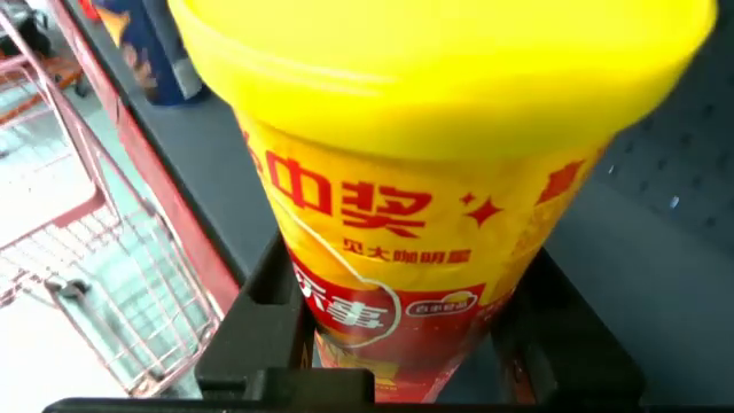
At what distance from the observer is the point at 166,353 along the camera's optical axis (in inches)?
43.95

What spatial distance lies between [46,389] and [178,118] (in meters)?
1.091

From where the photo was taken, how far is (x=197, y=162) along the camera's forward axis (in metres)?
0.349

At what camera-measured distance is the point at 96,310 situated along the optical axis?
3.978 feet

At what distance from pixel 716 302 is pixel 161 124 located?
0.496 metres

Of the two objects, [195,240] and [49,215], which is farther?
[49,215]

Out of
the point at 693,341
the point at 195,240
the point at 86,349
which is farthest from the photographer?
the point at 86,349

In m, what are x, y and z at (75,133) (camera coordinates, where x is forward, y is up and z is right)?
(0.692, 0.143, -0.547)

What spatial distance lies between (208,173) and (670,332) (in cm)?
37.3

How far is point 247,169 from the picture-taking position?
0.342m

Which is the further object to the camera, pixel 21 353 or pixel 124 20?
pixel 21 353

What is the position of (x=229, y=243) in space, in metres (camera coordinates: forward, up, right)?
(0.289, -0.026, -0.107)

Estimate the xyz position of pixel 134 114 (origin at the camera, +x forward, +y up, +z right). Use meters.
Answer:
(0.409, 0.106, -0.257)

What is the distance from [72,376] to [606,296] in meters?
1.305

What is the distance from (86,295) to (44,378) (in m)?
0.264

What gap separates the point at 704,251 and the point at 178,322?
4.196 feet

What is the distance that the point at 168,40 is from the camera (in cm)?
34.3

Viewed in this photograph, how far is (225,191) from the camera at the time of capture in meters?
0.325

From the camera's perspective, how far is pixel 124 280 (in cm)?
128.7

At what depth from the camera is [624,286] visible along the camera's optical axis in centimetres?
26.9

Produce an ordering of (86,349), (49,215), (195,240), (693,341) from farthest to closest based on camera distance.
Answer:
1. (86,349)
2. (49,215)
3. (195,240)
4. (693,341)

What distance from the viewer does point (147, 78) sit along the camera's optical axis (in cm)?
36.4

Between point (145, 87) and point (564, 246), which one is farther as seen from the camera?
point (145, 87)
